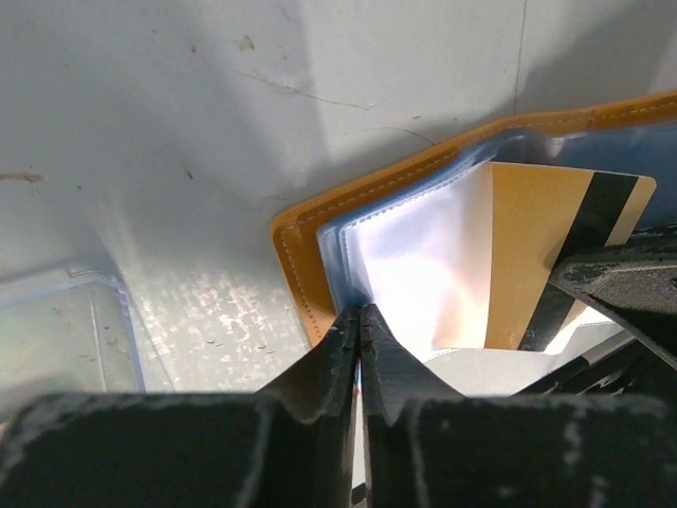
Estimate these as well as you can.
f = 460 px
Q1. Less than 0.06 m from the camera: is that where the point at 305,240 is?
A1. No.

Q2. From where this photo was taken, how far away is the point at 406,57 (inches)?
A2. About 4.2 in.

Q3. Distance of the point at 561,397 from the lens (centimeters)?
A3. About 3.3 cm.

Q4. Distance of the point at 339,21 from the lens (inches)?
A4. About 3.7 in.

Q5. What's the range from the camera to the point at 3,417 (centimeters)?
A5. About 12.1 cm.

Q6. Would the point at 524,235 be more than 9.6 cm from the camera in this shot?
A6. Yes.

